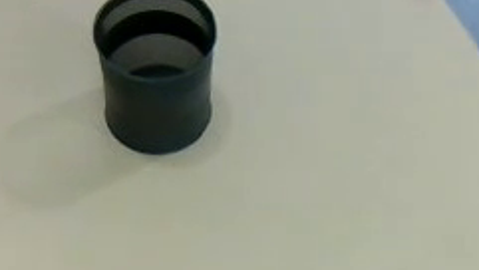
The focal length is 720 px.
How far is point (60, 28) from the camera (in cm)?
58.5
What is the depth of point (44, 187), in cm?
51.5
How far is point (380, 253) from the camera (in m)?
0.517
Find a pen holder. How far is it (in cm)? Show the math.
Location: (156, 30)
Edge pixels: (102, 69), (209, 69)
Size in the image = 209 - 102 = 107 px
True size ~ 7.1 cm
Distance from the camera = focal length * true size / size in the image = 720 * 7.1 / 107 = 47.8 cm
